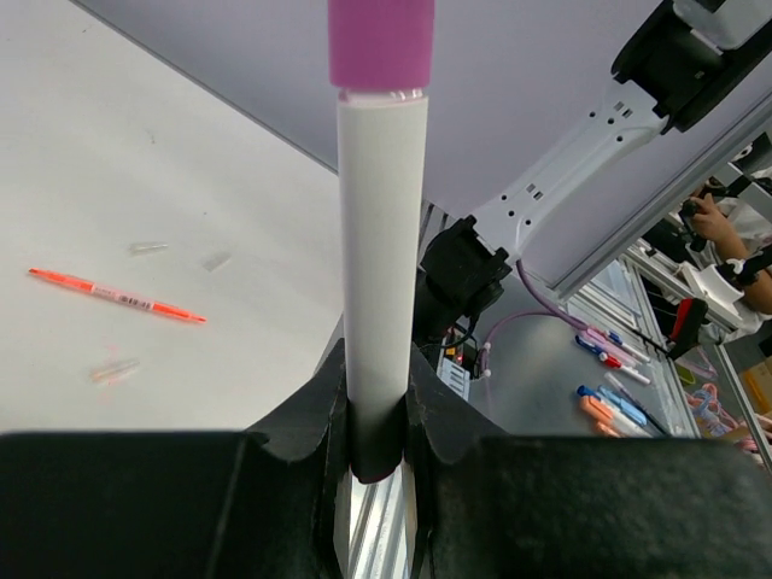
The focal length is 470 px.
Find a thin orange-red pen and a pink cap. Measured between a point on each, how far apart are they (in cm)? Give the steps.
Thin orange-red pen: pixel (85, 286), depth ≈ 38.4 cm
Pink cap: pixel (379, 36), depth ≈ 5.6 cm
Gap in the image plane ≈ 25.0 cm
Depth gap = 38.4 − 5.6 = 32.8 cm
Distance = √(gap in the image plane² + depth gap²) = √(25.0² + 32.8²) = 41.2 cm
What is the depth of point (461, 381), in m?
0.555
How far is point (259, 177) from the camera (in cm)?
61.6
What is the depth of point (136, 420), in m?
0.339
